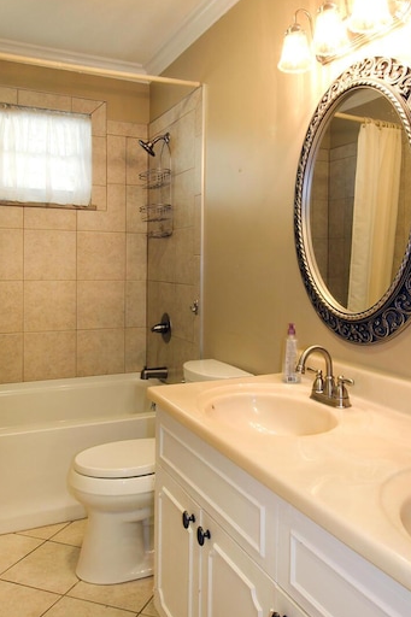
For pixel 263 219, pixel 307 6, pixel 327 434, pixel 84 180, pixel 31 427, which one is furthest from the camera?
pixel 84 180

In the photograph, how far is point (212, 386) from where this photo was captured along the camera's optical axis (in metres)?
1.75

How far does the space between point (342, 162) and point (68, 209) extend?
216 cm

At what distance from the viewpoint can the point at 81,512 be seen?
270 cm

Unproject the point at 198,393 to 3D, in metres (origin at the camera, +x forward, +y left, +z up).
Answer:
(1.68, 0.02, -0.25)

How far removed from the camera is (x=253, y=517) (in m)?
1.20

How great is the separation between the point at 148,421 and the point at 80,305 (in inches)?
40.0

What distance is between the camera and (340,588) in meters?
0.92

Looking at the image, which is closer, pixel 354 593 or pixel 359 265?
pixel 354 593

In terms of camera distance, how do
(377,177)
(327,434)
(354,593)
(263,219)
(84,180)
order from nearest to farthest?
1. (354,593)
2. (327,434)
3. (377,177)
4. (263,219)
5. (84,180)

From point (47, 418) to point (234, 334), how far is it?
143cm

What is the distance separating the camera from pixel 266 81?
2.12 m

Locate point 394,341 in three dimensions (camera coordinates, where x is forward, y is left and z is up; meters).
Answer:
(1.52, -0.53, -0.09)

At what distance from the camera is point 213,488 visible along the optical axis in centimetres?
138

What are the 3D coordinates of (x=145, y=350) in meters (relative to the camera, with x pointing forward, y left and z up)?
(3.70, 0.40, -0.27)

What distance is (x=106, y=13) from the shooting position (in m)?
2.69

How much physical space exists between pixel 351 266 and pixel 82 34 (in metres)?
2.21

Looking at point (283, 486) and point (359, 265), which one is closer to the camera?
point (283, 486)

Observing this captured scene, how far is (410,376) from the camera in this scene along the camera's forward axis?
1.47 m

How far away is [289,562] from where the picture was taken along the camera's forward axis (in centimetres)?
107

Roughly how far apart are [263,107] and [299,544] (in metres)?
1.66

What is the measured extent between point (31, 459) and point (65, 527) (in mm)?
356

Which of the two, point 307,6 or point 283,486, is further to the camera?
point 307,6
